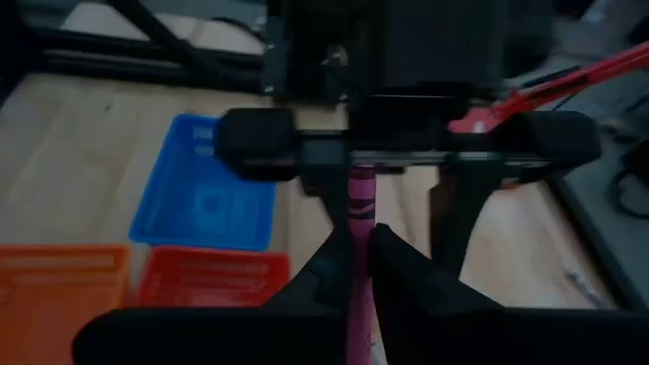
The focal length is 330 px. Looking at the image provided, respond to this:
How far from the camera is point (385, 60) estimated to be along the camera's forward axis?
96 millimetres

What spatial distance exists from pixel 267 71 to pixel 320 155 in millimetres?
361

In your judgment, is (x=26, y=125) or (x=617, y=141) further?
(x=617, y=141)

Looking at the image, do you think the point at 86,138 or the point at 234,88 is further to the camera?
the point at 234,88

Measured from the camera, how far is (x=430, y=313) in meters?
0.057

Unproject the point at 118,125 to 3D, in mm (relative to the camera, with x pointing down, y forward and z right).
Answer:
(-71, 393, -254)

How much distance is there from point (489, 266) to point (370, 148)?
298 mm

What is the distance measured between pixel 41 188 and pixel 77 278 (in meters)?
0.122

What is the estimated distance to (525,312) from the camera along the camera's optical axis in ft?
0.116

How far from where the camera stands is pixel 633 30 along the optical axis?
3266 mm

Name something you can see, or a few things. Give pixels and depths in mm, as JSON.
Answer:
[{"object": "blue tray", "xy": [208, 198], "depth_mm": 359}, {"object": "magenta crayon", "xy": [361, 203], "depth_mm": 99}]

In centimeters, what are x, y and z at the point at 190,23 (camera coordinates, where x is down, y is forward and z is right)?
(-26.7, 54.3, -23.1)

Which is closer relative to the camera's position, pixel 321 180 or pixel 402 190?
pixel 321 180

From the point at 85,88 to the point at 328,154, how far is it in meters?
0.419

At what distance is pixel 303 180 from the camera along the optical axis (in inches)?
6.30

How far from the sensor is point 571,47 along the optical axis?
277.4 centimetres

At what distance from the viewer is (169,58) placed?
454 mm

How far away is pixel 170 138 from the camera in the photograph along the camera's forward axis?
32.5 cm
